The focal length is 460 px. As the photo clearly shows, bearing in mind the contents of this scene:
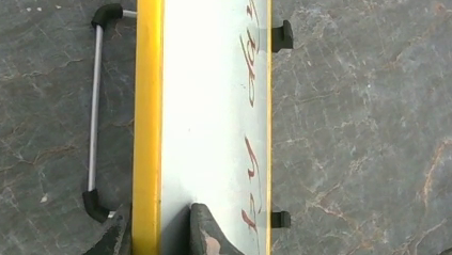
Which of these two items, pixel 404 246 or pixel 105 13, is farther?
pixel 404 246

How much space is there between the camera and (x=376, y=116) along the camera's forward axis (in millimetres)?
488

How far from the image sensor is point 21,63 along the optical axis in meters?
0.301

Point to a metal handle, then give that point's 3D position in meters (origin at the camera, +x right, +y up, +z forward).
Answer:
(96, 104), at (-0.094, 0.017, 0.326)

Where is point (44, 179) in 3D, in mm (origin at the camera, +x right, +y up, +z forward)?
(-124, -35, 301)

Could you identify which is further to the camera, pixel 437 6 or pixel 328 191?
pixel 437 6

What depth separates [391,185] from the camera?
0.491 m

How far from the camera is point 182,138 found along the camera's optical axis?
0.426 feet

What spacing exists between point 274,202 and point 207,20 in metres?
0.269

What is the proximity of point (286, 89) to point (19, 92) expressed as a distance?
231 mm

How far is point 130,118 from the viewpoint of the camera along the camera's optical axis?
13.40 inches

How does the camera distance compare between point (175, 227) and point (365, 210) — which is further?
point (365, 210)

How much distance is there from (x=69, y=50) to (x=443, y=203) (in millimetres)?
430

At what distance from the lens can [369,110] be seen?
1.584 feet

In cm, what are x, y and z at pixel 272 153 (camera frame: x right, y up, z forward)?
(4.0, -2.4, 41.1)

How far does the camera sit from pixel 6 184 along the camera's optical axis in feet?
0.943

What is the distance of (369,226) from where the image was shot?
1.533 feet

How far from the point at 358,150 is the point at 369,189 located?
4.0cm
